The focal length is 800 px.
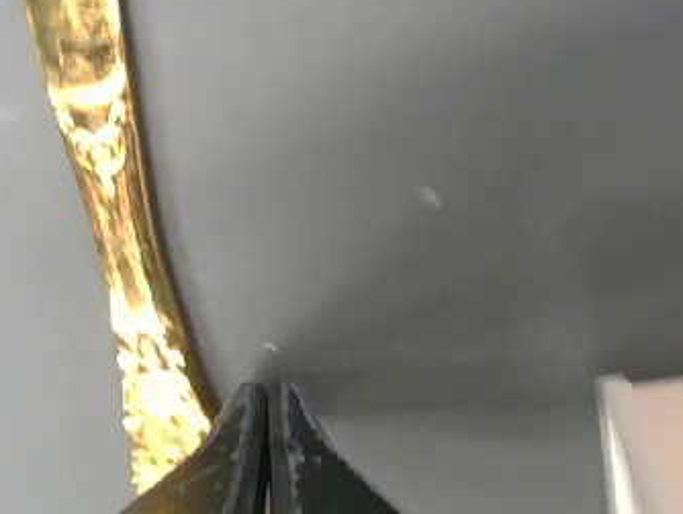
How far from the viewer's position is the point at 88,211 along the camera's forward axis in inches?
5.49

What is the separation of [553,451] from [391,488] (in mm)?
31

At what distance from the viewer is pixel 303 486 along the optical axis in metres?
0.094

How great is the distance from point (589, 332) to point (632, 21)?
50mm

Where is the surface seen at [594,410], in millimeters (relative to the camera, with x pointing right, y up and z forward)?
(45, -27, 144)

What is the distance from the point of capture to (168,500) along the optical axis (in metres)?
0.089

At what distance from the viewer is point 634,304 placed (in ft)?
0.444

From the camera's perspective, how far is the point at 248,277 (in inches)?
5.56

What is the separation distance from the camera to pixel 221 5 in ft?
0.407

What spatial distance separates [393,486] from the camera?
155 millimetres

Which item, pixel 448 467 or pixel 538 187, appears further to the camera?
pixel 448 467

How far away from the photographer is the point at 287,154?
0.132 metres

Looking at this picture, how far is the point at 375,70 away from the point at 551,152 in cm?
3.0

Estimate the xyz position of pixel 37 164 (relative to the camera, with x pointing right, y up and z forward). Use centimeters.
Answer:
(-5.3, 1.6, 13.7)

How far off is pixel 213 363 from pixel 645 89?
8.6 centimetres

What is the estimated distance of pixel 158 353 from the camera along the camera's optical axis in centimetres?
14.9

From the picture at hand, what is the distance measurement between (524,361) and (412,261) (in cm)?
2.7

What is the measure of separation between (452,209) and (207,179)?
0.041 metres

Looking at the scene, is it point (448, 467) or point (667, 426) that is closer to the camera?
point (667, 426)

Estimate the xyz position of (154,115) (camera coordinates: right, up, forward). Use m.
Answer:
(-0.031, 0.023, 0.132)
